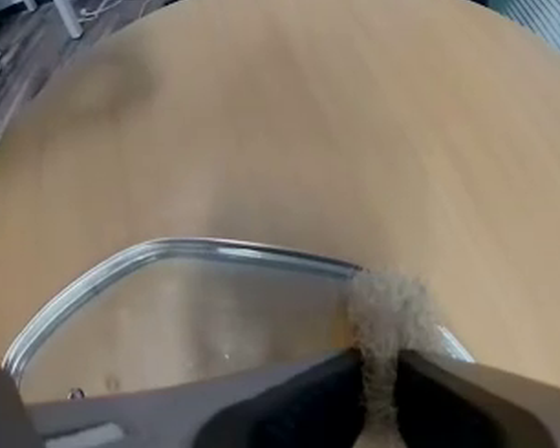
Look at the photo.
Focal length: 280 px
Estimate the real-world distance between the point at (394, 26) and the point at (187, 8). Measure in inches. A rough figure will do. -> 8 in.
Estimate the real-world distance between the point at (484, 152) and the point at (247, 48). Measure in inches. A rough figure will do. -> 8 in.
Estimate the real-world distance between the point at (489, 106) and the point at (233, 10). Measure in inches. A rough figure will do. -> 10 in.
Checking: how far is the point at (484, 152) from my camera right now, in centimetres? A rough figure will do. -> 17 cm.
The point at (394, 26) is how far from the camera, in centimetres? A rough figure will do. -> 22 cm.
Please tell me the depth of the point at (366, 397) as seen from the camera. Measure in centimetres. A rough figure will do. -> 10 cm.
